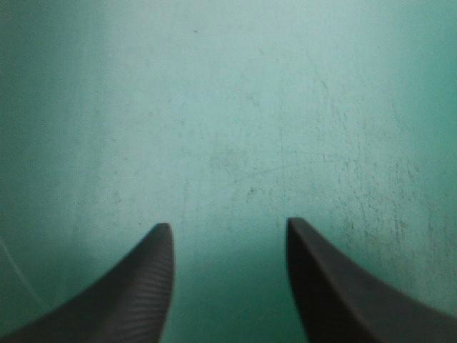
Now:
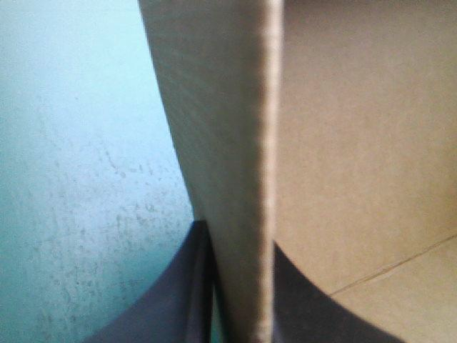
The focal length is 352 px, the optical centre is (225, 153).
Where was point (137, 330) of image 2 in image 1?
on the gripper
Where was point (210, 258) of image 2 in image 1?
on the gripper
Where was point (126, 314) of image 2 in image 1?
on the gripper
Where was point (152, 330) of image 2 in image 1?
on the gripper
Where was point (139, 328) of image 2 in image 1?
on the gripper
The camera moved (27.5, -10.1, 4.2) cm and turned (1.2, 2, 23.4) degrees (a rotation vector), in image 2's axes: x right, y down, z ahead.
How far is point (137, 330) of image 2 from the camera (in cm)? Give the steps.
Match in image 1: it moves with the camera, so can't triangulate
Depth by eye: about 6.2 cm
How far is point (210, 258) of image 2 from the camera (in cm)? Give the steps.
Match in image 1: it moves with the camera, so can't triangulate
Depth by eye: about 10.0 cm
